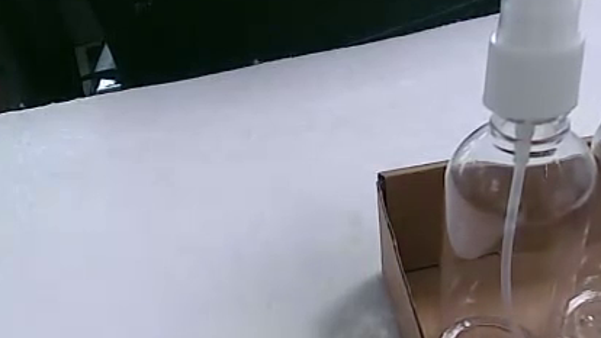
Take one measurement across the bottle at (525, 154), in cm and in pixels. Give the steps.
Physical size ≈ 4.5 cm
Edge pixels: (462, 142), (594, 168)
Apparent size = sqrt((594 - 462)^2 + (168 - 142)^2) = 135 px
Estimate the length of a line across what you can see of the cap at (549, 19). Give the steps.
Physical size ≈ 2.0 cm
Edge pixels: (502, 14), (578, 23)
Apparent size = sqrt((578 - 502)^2 + (23 - 14)^2) = 77 px
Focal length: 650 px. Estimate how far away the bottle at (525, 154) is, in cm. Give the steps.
Distance = focal length * physical size / apparent size = 650 * 4.5 / 135 = 21.7 cm
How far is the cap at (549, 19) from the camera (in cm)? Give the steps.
Distance = focal length * physical size / apparent size = 650 * 2.0 / 77 = 16.9 cm
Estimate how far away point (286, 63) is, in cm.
56.1
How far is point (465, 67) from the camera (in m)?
0.512
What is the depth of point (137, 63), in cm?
81.9
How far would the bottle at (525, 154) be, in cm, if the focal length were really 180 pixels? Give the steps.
Distance = focal length * physical size / apparent size = 180 * 4.5 / 135 = 6.0 cm
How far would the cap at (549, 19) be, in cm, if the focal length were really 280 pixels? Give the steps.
Distance = focal length * physical size / apparent size = 280 * 2.0 / 77 = 7.3 cm
